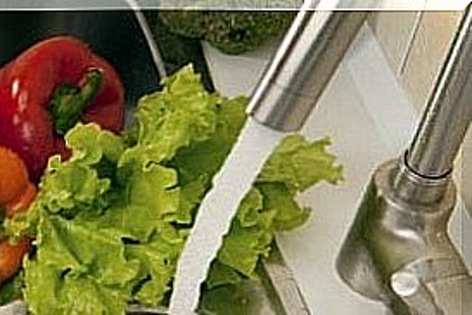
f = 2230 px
| viewer distance to the green vegetable at (153, 206) | 1.34 m. |
| the red bell pepper at (49, 99) z-depth | 1.47 m. |
| the red bell pepper at (49, 99) → the point at (142, 284) length | 0.18 m. |
